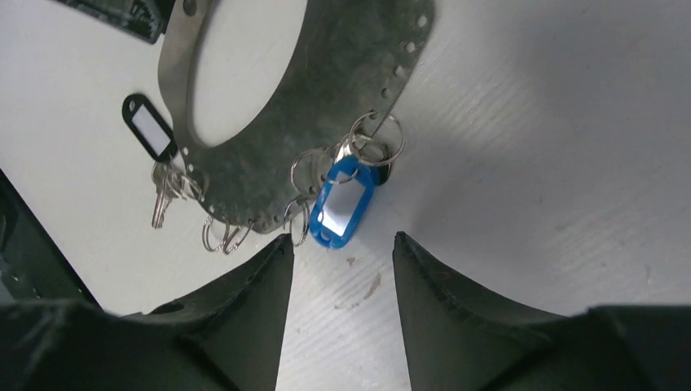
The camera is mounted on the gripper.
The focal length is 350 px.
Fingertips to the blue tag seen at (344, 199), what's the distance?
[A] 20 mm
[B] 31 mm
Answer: A
